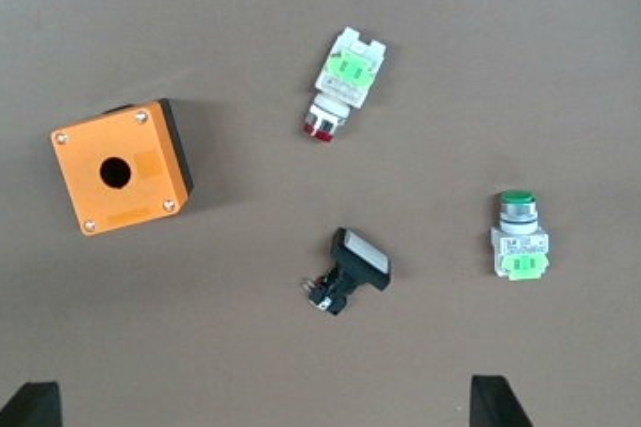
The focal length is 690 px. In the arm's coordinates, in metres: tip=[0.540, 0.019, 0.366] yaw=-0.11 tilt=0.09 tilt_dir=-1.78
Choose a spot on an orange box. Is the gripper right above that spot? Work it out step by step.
Orange box: at (124, 168)
Spot straight below the gripper: (305, 132)
Offset right in the picture ≈ -0.126 m
Offset up in the picture ≈ -0.017 m
Picture right, in the arm's axes = (cos(yaw), sin(yaw)) = (cos(-0.11), sin(-0.11)) = (0.994, -0.110)
Picture up, in the arm's axes = (-sin(yaw), cos(yaw)) = (0.110, 0.994)
Move = offset right * picture right + offset up * picture up = -0.126 * (0.994, -0.110) + (-0.017) * (0.110, 0.994) = (-0.127, -0.003) m
Goal = tip + move = (0.540, 0.019) + (-0.127, -0.003) = (0.413, 0.016) m
Length of the move = sqrt((-0.127)^2 + (-0.003)^2) = 0.127 m
Lined up (within 0.02 m)? 0.127 >= 0.02, so no
